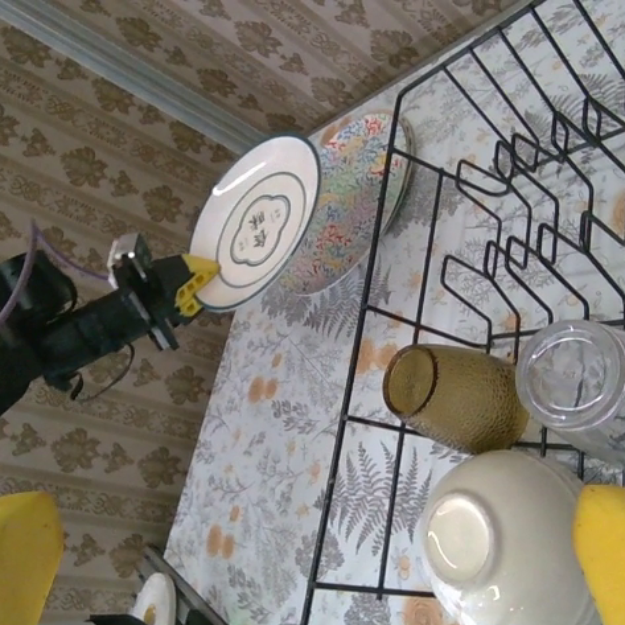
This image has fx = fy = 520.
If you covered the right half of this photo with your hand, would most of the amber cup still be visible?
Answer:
no
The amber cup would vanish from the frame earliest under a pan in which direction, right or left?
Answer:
left
